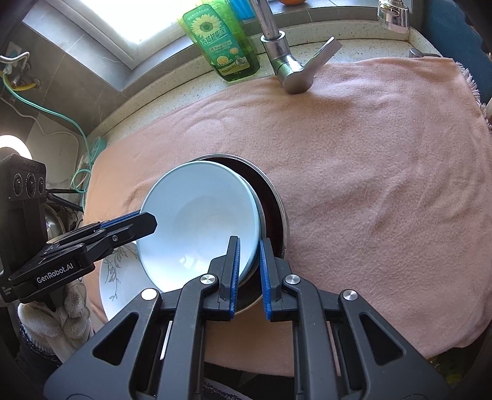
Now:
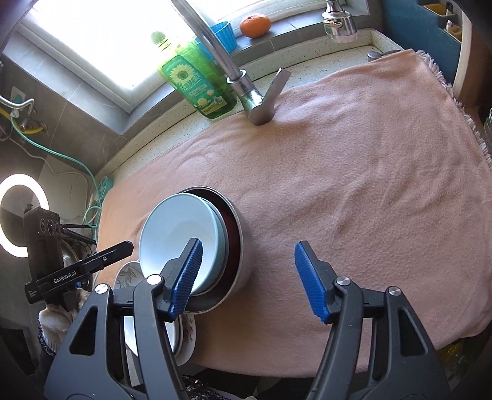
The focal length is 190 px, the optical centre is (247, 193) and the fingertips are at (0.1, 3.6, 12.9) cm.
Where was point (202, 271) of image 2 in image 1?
[241, 267]
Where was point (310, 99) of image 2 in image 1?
[350, 78]
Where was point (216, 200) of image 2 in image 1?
[249, 174]
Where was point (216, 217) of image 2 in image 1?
[253, 197]
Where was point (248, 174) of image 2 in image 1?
[276, 146]
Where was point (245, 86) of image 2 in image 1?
[281, 49]
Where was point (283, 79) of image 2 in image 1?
[334, 49]
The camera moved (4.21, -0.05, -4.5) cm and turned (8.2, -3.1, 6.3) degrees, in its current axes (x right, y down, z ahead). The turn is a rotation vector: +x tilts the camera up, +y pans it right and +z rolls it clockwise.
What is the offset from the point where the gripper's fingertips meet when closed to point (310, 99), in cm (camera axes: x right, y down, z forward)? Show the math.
Same point in image 1: (350, 78)
Lens distortion: too large to triangulate
Depth ~ 26.4 cm
Right of the camera ~ 10.1 cm
Down from the camera ~ -15.1 cm
From the fingertips = (right, down, depth) - fingertips = (10.1, -15.1, 26.4) - (0.1, 3.6, 12.9) = (10.0, -18.7, 13.5) cm
Between the fingers? no
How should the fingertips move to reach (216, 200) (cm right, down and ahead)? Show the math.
Same point in image 1: (249, 174)
Lens distortion: small
Corrected for the turn = (249, 174) rotated by (-8.2, 3.1, -6.3) degrees = (259, 201)
Parallax in x = 259 - 216 = 43 px
Pixels from centre = 259 - 247 = 12 px
Depth = (focal length * move right - pixels from centre * move ahead) / parallax = (190 * 4.21 - 12 * (-4.5)) / 43 = (799.9 - (-54)) / 43 = 853.9 / 43 = 19.9 cm
Right of the camera = (x - centre x) * depth / focal length = (216 - 247) * 19.9 / 190 = -3.2 cm
Down from the camera = (y - centre y) * depth / focal length = (200 - 193) * 19.9 / 190 = 0.7 cm
From the fingertips = (right, down, depth) - fingertips = (-3.2, 0.7, 19.9) - (0.1, 3.6, 12.9) = (-3.3, -2.9, 7.0) cm
Between the fingers? no
